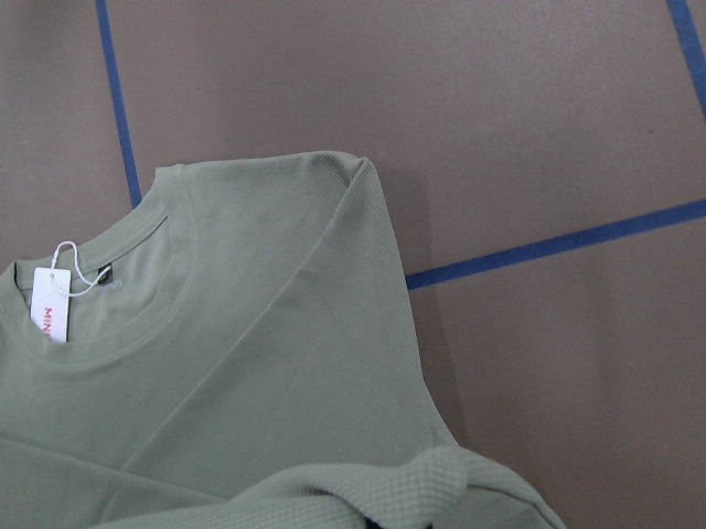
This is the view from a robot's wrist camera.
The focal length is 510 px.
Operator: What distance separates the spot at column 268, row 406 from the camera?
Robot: 14.2 inches
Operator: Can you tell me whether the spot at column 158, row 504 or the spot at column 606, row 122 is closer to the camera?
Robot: The spot at column 606, row 122
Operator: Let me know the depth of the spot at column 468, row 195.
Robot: 13.2 inches
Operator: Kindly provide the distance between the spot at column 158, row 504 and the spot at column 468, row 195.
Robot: 12.5 inches
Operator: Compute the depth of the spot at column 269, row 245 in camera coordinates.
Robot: 14.5 inches
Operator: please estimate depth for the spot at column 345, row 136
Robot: 14.2 inches
